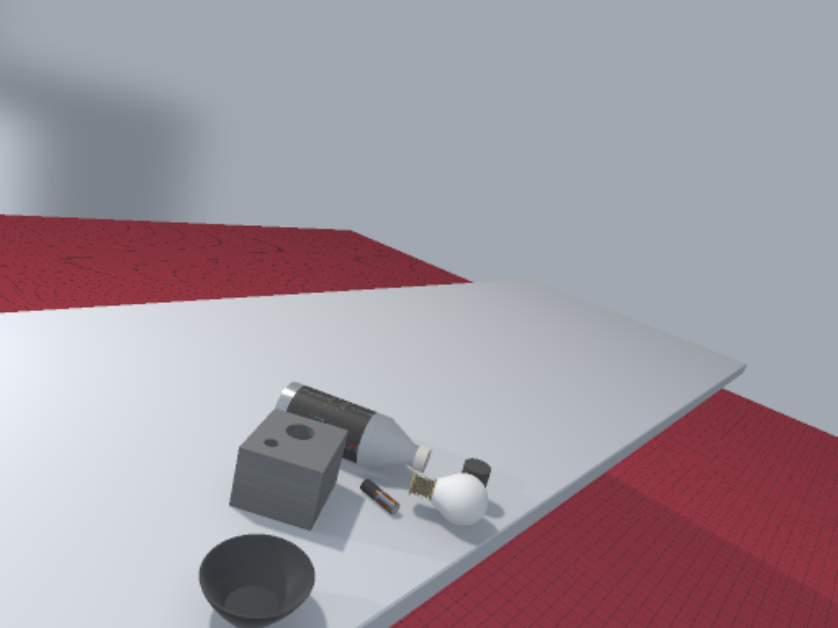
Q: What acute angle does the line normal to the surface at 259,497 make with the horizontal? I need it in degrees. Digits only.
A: 0
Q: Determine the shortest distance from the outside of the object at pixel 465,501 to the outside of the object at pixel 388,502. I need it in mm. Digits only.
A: 15
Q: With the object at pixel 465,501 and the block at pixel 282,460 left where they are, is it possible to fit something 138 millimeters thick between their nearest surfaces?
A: nope
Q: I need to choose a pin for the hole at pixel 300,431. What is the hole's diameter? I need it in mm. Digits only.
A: 31
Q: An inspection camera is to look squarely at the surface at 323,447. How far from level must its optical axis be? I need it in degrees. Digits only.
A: 90
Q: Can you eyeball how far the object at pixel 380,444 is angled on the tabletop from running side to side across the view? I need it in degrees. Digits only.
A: 17
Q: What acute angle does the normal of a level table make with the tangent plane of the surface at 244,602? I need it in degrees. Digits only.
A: 90
